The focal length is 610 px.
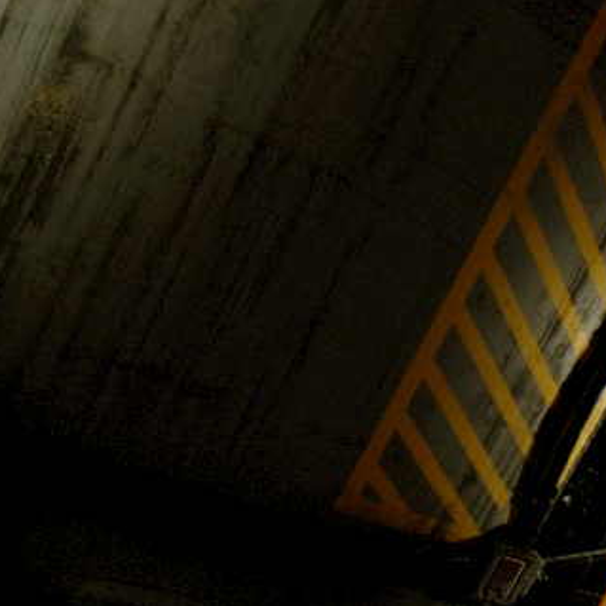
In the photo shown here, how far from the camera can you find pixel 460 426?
5.25 meters

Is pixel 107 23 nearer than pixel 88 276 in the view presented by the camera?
Yes

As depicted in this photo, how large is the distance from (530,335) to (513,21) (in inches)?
96.9

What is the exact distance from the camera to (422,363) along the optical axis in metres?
4.89

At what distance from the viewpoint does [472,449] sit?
5.38m

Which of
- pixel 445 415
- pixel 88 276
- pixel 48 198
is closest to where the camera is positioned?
pixel 48 198

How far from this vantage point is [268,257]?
4.14 m

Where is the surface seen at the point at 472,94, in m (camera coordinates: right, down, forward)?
(1.18, -1.48, 4.22)

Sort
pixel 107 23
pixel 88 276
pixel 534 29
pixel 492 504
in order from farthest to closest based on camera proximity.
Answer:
pixel 492 504 > pixel 534 29 > pixel 88 276 > pixel 107 23

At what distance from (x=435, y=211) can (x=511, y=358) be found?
1.51 m

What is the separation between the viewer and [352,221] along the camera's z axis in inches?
168

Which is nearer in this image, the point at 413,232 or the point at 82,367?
the point at 82,367

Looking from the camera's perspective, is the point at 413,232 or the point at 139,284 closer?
the point at 139,284

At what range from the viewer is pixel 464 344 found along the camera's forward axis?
497 cm

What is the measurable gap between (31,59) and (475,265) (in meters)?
3.40

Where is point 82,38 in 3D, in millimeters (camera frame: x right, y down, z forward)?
(-1263, -1513, 3266)

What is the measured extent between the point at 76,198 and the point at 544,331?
3.82m

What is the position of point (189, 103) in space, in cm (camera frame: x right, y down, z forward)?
(-70, -123, 359)

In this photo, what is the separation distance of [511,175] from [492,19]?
1128 mm

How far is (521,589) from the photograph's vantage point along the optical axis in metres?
5.99

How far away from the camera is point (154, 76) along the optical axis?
3473 mm

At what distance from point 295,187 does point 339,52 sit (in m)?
0.91

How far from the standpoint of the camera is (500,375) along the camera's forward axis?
5.20 m
